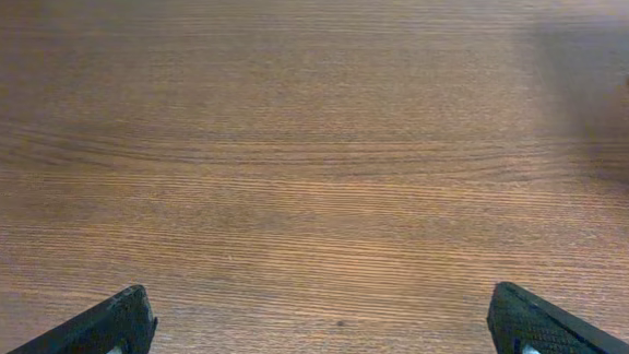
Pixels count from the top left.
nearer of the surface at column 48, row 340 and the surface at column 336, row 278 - The surface at column 48, row 340.
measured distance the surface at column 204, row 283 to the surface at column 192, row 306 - 1.5 centimetres.
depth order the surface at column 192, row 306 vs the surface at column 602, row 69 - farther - The surface at column 602, row 69.
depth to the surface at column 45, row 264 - 25.0 centimetres.
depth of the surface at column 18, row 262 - 25.3 centimetres.
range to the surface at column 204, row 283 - 23.3 centimetres.
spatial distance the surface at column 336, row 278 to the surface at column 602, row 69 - 29.9 centimetres.
